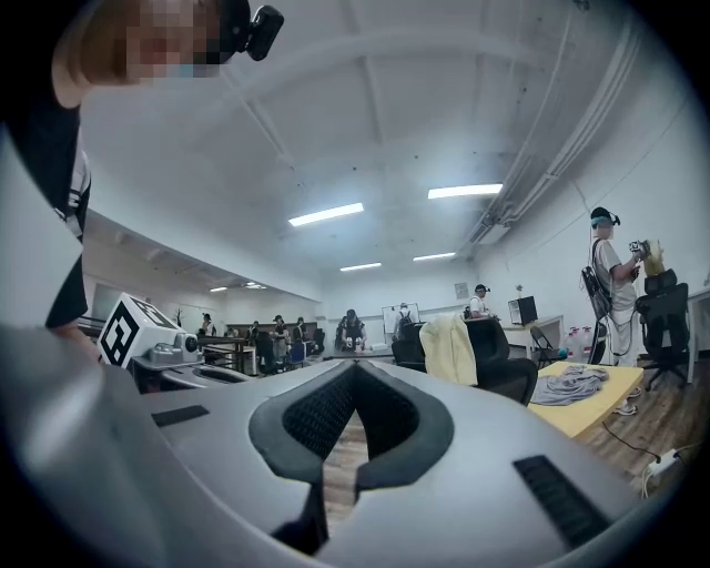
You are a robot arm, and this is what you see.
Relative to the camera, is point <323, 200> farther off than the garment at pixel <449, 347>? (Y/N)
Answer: Y.
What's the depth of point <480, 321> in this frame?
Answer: 0.47 metres.
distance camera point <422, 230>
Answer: 4.30 metres.
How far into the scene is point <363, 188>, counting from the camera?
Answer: 3.00 metres.
